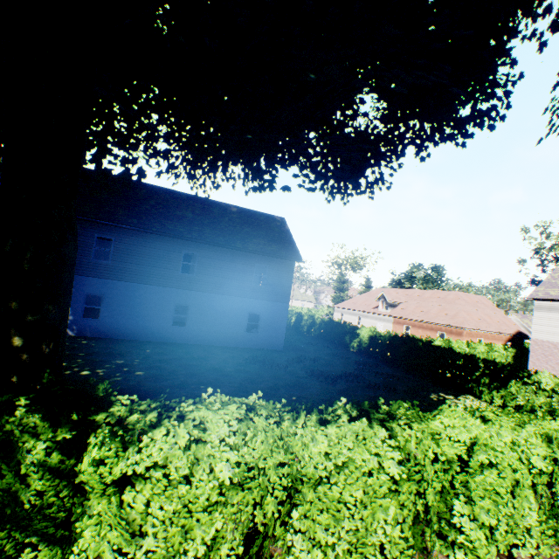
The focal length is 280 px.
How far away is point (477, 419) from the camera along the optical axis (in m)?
5.37

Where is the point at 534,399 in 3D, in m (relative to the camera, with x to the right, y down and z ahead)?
(11.58, 5.46, 12.71)

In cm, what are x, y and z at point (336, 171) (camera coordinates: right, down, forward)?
(146, -275, 713)

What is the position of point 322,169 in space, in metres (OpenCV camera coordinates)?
(1.45, -3.70, 9.35)

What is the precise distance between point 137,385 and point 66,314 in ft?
15.3

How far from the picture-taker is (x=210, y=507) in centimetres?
347

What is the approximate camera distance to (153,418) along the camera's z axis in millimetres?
3955

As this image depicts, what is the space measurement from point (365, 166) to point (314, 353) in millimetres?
15297

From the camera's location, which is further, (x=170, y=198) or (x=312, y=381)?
(x=170, y=198)

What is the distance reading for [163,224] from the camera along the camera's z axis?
1855 centimetres

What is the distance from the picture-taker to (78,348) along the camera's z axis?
45.4 ft

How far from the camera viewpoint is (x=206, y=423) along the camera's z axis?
3.81m

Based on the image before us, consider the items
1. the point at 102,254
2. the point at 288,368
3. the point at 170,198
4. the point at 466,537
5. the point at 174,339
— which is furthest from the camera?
the point at 102,254

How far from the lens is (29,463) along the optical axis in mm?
3207

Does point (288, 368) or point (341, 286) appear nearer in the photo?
point (288, 368)

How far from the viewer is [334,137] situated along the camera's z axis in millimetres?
4977

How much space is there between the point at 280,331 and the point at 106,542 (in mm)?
17999

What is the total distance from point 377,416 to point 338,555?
2001 mm

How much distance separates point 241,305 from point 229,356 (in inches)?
168

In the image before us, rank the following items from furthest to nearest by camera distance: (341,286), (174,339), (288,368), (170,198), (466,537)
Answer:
(341,286)
(170,198)
(174,339)
(288,368)
(466,537)

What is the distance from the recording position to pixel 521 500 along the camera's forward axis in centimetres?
476

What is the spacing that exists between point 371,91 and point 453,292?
1359 inches

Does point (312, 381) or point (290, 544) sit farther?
point (312, 381)
